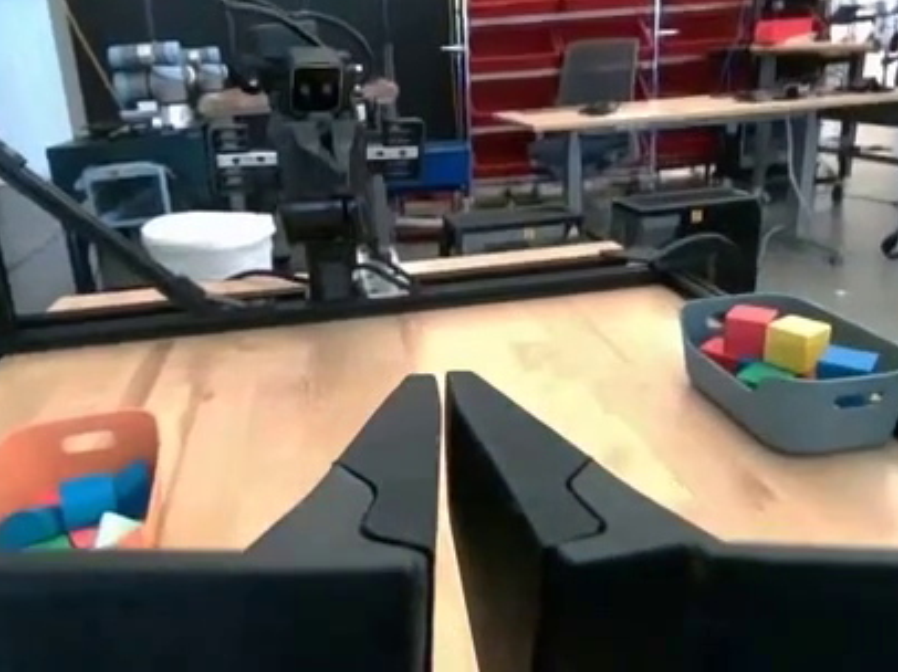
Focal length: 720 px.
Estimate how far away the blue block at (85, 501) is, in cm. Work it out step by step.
Real span ≈ 3.1 cm
Endpoints: (60, 505), (115, 498)
Span in the image = √((115 − 60)² + (505 − 498)²) = 55 px
Distance = focal length × real span ÷ span in the image = 720 × 3.1 ÷ 55 = 40.6 cm
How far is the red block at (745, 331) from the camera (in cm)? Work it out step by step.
Real span ≈ 4.1 cm
Endpoints: (735, 357), (755, 306)
Span in the image = √((755 − 735)² + (357 − 306)²) = 55 px
Distance = focal length × real span ÷ span in the image = 720 × 4.1 ÷ 55 = 53.7 cm
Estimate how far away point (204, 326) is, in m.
0.760
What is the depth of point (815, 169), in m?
3.602
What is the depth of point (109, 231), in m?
0.717
